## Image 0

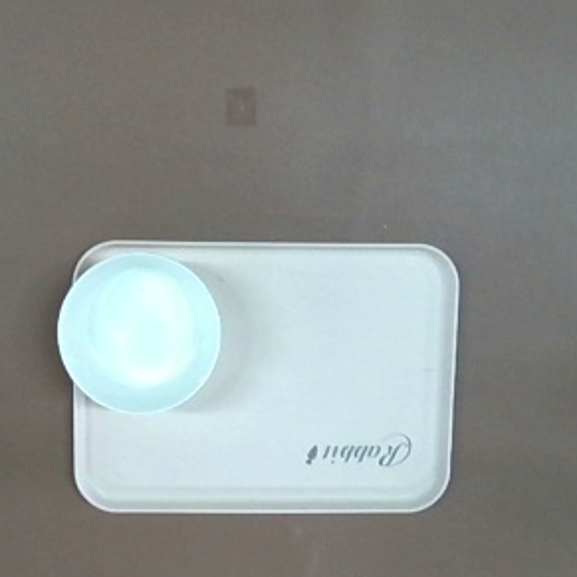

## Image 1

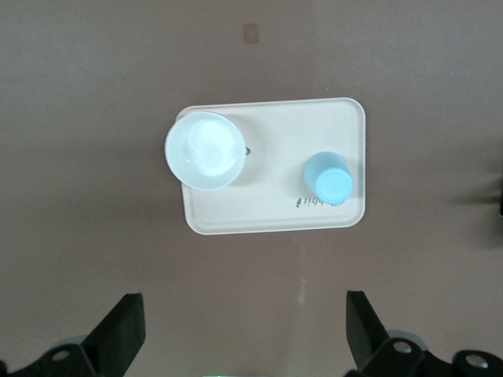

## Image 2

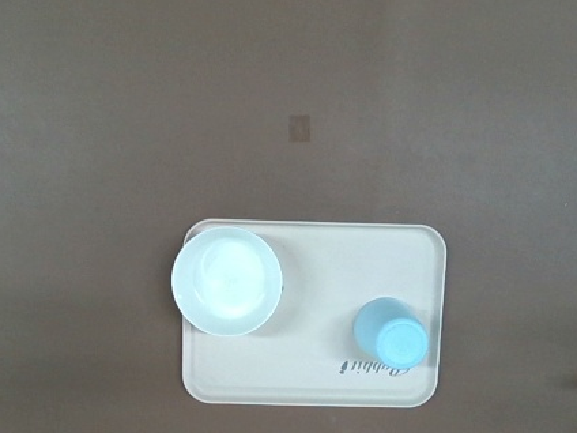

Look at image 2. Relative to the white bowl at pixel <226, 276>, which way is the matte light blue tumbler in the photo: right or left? right
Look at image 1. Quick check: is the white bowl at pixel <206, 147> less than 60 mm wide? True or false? false
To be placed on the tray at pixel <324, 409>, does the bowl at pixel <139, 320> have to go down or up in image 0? down
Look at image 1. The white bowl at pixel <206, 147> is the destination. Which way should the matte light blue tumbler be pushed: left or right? left
